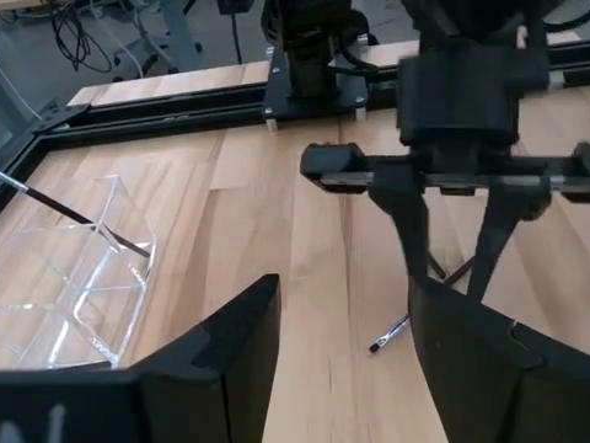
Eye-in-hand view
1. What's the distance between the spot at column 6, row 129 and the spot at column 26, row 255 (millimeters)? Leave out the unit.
2651
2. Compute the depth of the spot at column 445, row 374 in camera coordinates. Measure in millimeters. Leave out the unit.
82
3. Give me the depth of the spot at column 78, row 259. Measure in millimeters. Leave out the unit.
380
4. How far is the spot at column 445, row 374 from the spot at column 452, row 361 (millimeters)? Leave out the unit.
5
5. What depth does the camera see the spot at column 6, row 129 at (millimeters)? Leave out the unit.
2496
